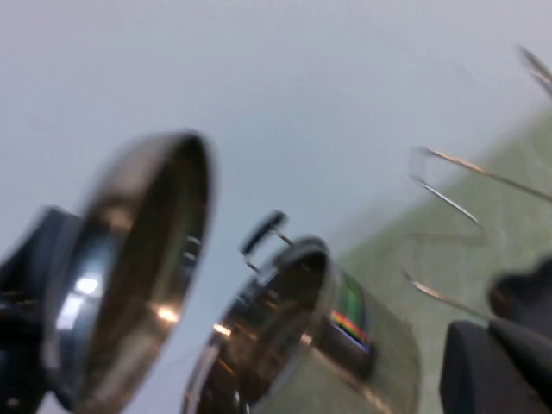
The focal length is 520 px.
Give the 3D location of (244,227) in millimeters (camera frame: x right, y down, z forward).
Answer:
(-46, 14, 800)

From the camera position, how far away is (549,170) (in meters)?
0.544

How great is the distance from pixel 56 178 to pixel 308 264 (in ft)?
1.451

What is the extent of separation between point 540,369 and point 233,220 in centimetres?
71.1

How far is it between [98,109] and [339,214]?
1.173 feet

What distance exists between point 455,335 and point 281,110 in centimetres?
56.8

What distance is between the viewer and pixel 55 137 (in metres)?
0.741

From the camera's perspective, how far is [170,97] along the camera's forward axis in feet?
2.181

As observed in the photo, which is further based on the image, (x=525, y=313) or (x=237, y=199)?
(x=237, y=199)

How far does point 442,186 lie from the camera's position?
2.268 ft

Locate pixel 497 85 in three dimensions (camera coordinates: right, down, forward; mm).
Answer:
(250, -149, 593)

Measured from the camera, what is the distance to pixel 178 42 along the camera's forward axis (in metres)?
0.612

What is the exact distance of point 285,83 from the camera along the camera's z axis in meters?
0.628

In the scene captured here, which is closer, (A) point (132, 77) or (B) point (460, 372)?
(B) point (460, 372)

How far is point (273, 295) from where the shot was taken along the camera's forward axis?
2.040 ft

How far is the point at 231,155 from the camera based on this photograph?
714 mm

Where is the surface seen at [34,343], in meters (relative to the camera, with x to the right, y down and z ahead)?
(-0.152, 0.080, 0.334)

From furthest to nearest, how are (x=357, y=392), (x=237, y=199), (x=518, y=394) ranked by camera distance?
(x=237, y=199) → (x=357, y=392) → (x=518, y=394)

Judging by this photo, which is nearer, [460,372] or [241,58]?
[460,372]

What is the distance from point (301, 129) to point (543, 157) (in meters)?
0.278

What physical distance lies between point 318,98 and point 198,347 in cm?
60.6

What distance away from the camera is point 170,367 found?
3.549 ft

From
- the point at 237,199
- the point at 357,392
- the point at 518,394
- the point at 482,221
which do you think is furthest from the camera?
the point at 237,199
